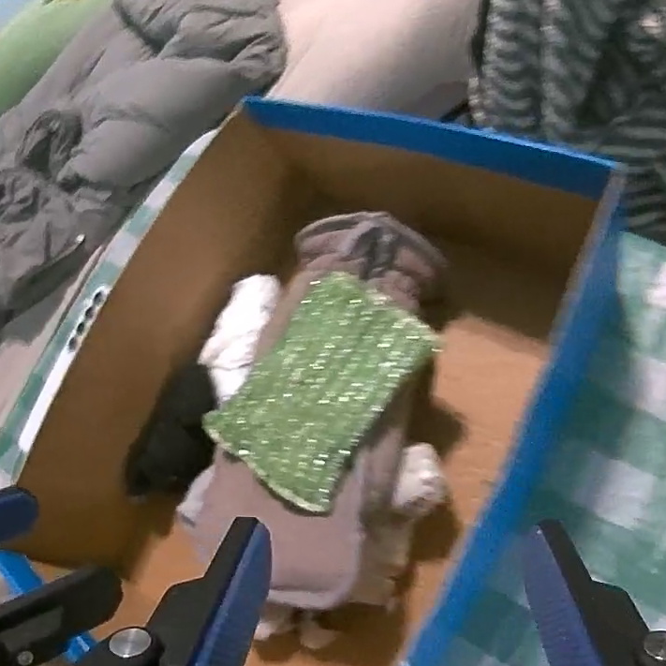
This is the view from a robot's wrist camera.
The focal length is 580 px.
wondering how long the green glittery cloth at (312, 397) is About 4.1 in.
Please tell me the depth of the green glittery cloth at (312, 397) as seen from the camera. About 10.5 in.
